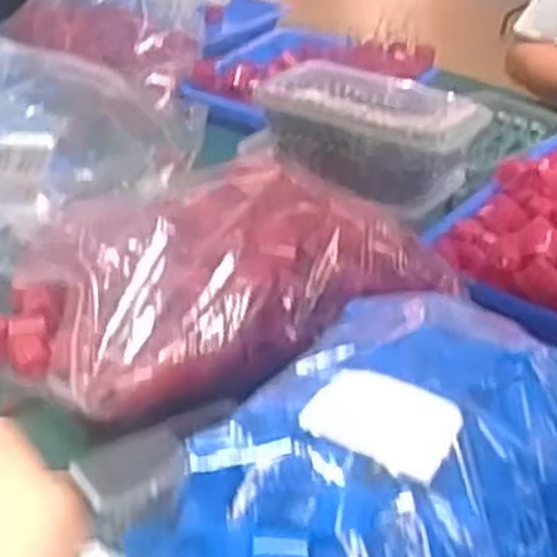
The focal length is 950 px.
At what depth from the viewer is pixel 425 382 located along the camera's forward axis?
571 mm

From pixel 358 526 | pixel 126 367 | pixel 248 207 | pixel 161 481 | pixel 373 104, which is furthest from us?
pixel 373 104

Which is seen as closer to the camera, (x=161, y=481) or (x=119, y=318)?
(x=161, y=481)

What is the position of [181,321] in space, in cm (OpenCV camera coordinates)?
(-7.0, 3.1, 68.5)

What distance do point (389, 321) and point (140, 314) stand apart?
184mm

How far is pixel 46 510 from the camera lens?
0.395 meters

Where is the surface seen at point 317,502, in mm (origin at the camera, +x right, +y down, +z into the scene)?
(20, 119, 507)

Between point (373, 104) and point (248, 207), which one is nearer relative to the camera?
point (248, 207)

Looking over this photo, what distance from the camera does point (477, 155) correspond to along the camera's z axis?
109.5 cm

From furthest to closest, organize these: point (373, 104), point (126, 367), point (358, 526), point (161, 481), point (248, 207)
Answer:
point (373, 104) > point (248, 207) > point (126, 367) > point (161, 481) > point (358, 526)

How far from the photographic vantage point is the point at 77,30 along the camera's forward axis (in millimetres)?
1168

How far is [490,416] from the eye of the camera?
556mm

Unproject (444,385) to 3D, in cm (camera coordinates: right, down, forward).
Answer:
(9.8, 6.3, 56.7)

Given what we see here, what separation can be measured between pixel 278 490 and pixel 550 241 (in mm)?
406

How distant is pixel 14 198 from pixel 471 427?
0.432 meters

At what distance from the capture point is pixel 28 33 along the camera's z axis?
3.853ft

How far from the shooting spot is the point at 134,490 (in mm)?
568

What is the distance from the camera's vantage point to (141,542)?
54.1 cm

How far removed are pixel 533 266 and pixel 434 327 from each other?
0.696 ft

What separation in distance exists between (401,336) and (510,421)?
0.285 feet

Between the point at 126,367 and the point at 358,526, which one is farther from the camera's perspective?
the point at 126,367

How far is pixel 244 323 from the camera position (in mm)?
709

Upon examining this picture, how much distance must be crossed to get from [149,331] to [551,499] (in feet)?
0.970
